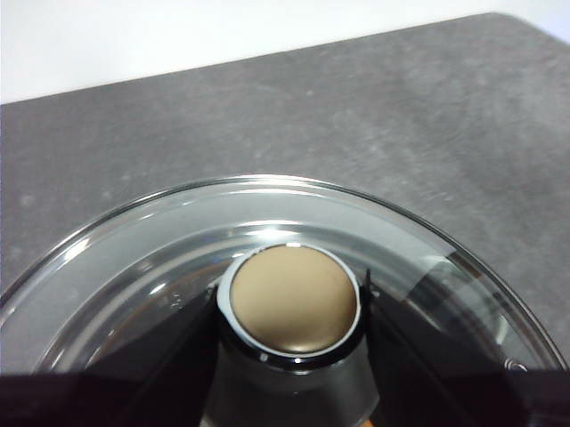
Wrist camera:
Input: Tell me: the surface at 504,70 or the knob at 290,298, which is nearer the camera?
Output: The knob at 290,298
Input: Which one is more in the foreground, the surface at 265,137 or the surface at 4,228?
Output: The surface at 4,228
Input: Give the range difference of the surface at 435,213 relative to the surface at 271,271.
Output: Approx. 13.4 inches
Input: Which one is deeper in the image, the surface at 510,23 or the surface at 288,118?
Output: The surface at 510,23
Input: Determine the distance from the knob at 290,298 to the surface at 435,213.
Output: Approx. 15.1 inches
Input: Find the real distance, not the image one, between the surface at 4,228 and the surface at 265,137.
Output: Approx. 12.1 inches
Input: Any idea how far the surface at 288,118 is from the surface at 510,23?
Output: Approx. 24.3 inches
